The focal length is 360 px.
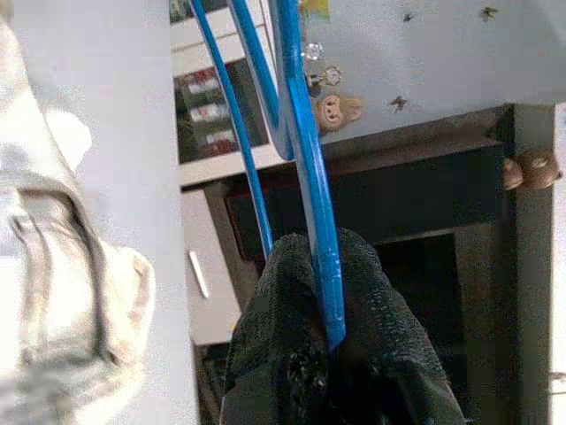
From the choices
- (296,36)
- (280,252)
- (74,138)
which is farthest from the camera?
(74,138)

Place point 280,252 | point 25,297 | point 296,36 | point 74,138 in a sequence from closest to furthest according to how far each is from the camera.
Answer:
point 296,36 → point 280,252 → point 25,297 → point 74,138

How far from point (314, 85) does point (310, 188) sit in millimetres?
1308

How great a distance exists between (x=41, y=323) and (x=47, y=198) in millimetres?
69

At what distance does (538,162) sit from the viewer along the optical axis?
1083 millimetres

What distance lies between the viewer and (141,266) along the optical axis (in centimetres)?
31.2

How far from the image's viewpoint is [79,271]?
209 mm

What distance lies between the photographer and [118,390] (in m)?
0.216

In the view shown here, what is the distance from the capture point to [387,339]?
0.189 feet

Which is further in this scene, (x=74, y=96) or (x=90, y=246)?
(x=74, y=96)

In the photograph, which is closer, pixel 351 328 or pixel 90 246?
pixel 351 328

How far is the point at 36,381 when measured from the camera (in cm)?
17.3

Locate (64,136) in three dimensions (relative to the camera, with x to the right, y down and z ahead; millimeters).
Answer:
(-185, -61, 302)

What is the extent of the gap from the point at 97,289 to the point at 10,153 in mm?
93

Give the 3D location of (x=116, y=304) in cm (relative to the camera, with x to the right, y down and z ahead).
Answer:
(-10.8, 6.2, 23.1)

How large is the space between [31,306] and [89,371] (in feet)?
0.167

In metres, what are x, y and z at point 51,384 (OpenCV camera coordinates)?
(-0.116, 0.088, 0.179)

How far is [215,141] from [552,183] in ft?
3.573

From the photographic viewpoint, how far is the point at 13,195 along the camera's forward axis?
18.8 centimetres

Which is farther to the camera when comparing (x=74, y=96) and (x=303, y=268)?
(x=74, y=96)

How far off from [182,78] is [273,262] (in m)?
1.065

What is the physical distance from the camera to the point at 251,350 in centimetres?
6.1

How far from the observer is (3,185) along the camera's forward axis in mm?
185
